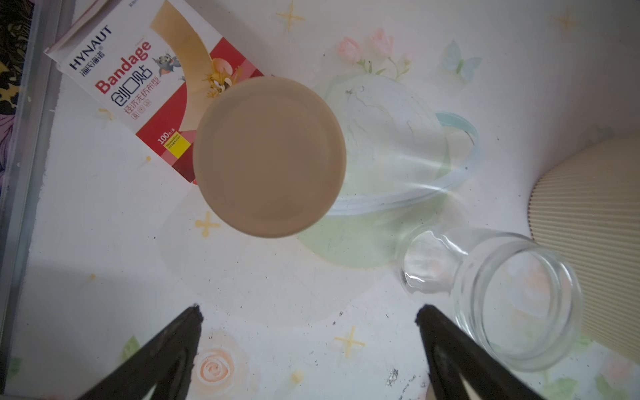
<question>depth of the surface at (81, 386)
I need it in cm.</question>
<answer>20.7 cm</answer>
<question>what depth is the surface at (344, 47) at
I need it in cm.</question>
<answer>23.7 cm</answer>
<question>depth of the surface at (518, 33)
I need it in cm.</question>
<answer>25.8 cm</answer>
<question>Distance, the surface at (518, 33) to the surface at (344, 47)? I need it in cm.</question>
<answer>20.7 cm</answer>
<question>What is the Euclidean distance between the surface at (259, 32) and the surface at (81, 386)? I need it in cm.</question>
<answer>35.9 cm</answer>
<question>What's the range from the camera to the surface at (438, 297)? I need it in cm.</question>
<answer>24.4 cm</answer>
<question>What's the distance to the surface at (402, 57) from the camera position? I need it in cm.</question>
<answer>24.3 cm</answer>
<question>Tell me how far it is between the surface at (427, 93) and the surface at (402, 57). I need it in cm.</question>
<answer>4.6 cm</answer>
